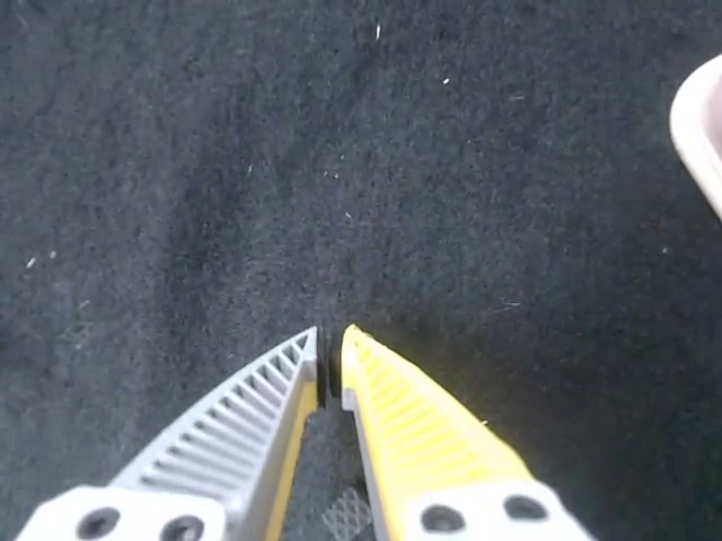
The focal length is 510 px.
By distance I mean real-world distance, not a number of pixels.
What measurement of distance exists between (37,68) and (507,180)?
0.169 m

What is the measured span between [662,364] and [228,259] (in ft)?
0.440

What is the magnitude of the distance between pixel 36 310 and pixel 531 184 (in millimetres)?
168

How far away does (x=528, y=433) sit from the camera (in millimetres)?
147

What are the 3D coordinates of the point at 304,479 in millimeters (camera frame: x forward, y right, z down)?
(148, -16, 61)

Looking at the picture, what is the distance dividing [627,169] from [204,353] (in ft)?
0.465

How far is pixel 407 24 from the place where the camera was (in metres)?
0.168

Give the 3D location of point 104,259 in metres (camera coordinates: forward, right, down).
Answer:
(0.173, -0.086, -0.004)

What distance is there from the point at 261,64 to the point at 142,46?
0.044m

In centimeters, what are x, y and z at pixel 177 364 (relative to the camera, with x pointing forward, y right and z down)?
(16.3, -5.8, 3.0)

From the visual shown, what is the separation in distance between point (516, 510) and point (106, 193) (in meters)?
0.161

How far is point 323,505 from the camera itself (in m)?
0.149

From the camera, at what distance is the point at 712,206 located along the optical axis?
0.487ft

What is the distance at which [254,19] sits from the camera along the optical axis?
175 mm

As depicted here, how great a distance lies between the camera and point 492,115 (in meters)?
0.160

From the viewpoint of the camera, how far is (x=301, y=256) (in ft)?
0.536

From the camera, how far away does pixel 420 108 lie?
0.538 feet

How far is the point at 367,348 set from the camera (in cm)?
12.4
